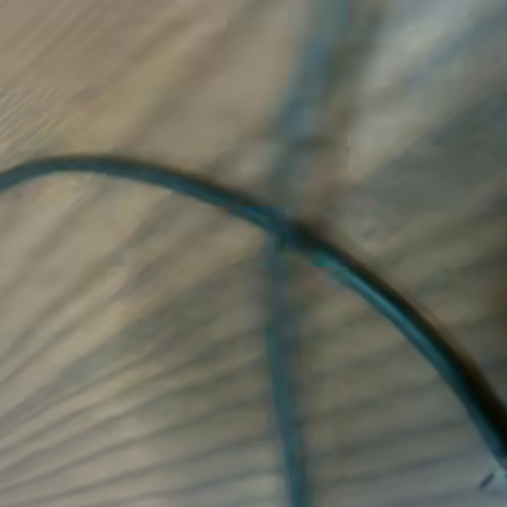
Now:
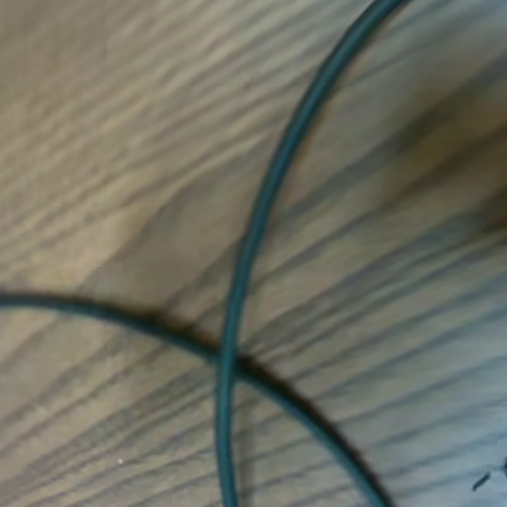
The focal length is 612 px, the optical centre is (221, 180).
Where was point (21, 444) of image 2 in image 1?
[55, 348]
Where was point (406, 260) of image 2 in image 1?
out of view
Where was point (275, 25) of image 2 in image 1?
out of view
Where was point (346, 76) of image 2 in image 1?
out of view
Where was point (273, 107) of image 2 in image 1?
out of view
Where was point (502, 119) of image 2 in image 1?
out of view
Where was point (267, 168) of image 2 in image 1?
out of view
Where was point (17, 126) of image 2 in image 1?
out of view
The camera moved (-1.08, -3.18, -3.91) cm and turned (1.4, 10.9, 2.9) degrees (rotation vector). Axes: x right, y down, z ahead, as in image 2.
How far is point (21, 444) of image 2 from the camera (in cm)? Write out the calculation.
In image 1: (55, 348)
Lens distortion: small
Corrected for the turn = (55, 348) rotated by (-1.4, -10.9, -2.9) degrees = (-70, 389)
Parallax in x = -70 - 21 = -91 px
Pixels from centre = -70 - 221 = -291 px
Depth = (focal length · move right - pixels from centre · move ahead) / parallax = (612 · (-1.08) - (-291) · (-3.91)) / (-91) = (-660.96 - 1137.81) / (-91) = -1798.77 / (-91) = 19.8 cm
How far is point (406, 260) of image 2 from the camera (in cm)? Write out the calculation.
In image 1: out of view, so can't triangulate
Depth ≈ 13.7 cm
